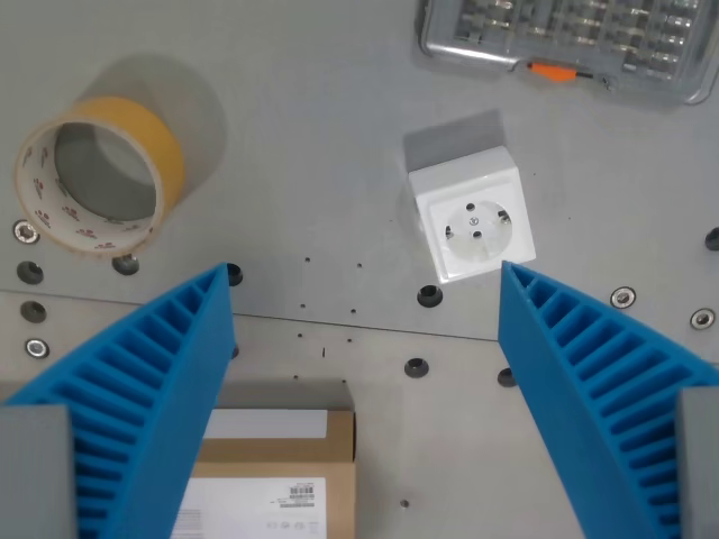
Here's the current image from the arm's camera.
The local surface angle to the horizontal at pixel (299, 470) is 6°.
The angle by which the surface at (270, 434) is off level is 89°.
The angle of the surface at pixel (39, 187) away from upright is 1°.
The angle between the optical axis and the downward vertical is 26°.
